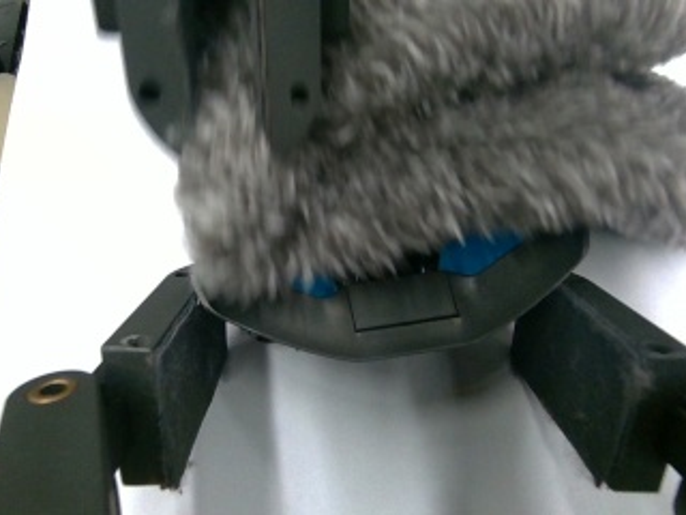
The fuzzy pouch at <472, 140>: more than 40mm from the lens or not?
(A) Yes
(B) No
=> A
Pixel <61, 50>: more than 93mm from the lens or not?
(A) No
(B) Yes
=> B
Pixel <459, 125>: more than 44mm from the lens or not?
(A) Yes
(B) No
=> A
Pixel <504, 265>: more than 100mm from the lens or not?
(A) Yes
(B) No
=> B
